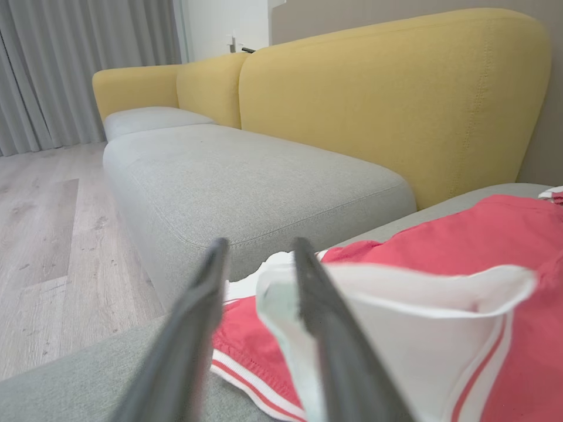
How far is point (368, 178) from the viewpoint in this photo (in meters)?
0.630

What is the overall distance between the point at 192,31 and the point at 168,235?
2.786 m

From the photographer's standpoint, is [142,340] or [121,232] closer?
[142,340]

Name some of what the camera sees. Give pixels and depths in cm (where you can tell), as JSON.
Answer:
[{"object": "yellow backrest", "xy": [382, 88], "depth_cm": 74.2}, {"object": "white fabric", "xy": [411, 328]}]

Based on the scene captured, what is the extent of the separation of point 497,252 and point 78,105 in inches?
137.34

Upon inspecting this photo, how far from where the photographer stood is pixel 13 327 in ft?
2.202

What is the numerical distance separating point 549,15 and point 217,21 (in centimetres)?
207.2

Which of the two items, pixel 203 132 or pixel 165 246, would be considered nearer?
pixel 165 246

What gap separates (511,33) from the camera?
0.570 meters

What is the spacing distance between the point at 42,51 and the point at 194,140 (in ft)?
8.984

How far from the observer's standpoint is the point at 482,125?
615 millimetres

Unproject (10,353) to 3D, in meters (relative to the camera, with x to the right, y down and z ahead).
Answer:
(-0.653, 0.343, 0.599)

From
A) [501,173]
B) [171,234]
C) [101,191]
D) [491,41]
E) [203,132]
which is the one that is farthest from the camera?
[101,191]

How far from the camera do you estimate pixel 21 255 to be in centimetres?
97.4

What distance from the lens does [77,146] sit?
2.764 m

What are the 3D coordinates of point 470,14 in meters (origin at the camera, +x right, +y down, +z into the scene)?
(0.382, -0.400, 0.605)

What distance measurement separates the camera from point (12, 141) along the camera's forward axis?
2.512m

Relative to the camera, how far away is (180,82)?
2212mm
